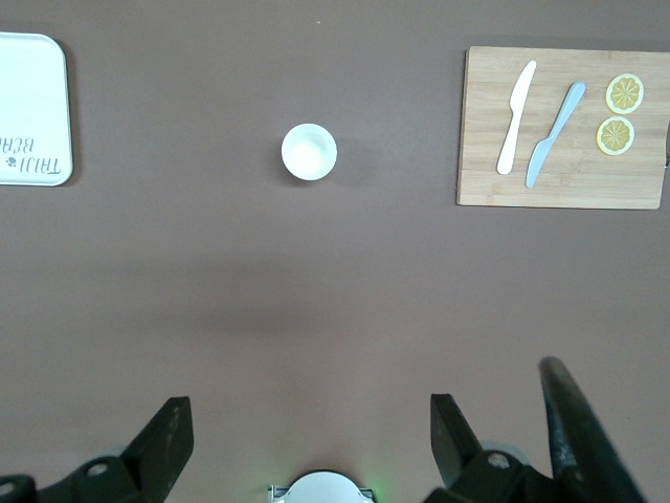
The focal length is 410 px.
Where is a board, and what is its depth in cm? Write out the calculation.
Pixel: (612, 182)
Opposite edges: (562, 207), (567, 50)
Span in pixels = sqrt((567 - 562)^2 + (207 - 50)^2) = 157 px
Physical span ≈ 24.1 cm
Depth = focal length * physical span / span in pixels = 410 * 24.1 / 157 = 62.9 cm
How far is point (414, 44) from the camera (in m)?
0.617
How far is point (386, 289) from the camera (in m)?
0.676
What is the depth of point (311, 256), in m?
0.664
